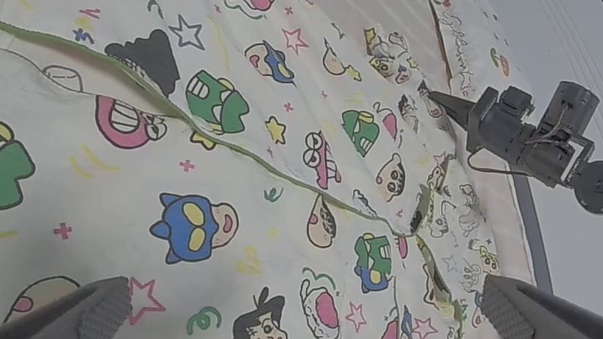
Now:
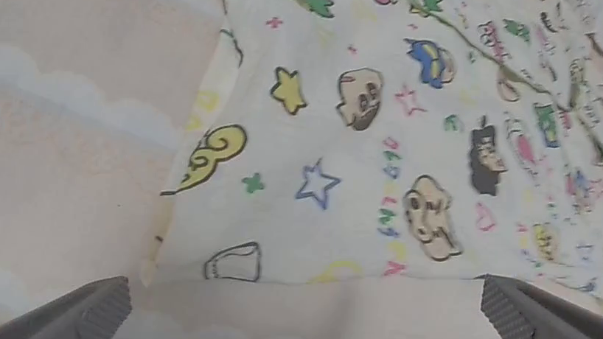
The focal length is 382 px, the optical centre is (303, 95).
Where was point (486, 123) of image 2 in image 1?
[267, 296]
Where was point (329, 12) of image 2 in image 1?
[16, 195]
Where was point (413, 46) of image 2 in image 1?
[167, 208]
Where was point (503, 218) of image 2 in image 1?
out of view
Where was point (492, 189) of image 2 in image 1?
out of view
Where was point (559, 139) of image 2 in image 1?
[391, 274]
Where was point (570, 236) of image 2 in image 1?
out of view
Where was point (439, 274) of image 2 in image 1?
out of view
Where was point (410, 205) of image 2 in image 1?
out of view
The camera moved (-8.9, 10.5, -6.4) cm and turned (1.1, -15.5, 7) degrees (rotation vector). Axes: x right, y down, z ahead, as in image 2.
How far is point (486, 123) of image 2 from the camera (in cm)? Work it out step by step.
Match in image 1: (267, 296)
Lens distortion: too large to triangulate
Depth by eye ~ 27.8 cm
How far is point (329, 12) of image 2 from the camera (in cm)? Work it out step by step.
Match in image 1: (16, 195)
Lens distortion: too large to triangulate
Depth by eye ~ 22.4 cm
